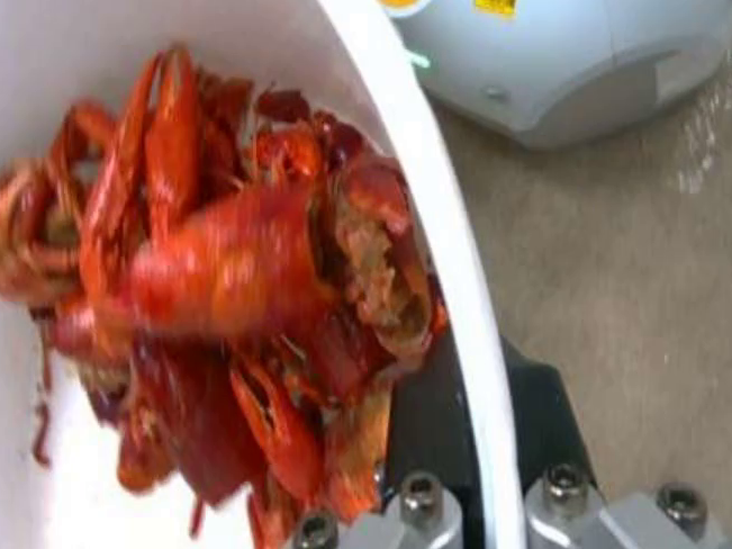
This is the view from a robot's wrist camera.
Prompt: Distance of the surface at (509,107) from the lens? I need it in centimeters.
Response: around 58.4 cm

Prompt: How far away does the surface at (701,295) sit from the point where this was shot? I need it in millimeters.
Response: around 629 mm

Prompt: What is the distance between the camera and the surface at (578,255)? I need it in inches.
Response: around 27.4 in

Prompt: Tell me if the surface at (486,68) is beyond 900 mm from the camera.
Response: no

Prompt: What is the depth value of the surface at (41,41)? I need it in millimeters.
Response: around 190 mm

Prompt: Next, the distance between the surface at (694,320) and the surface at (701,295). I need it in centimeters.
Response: around 2.4 cm

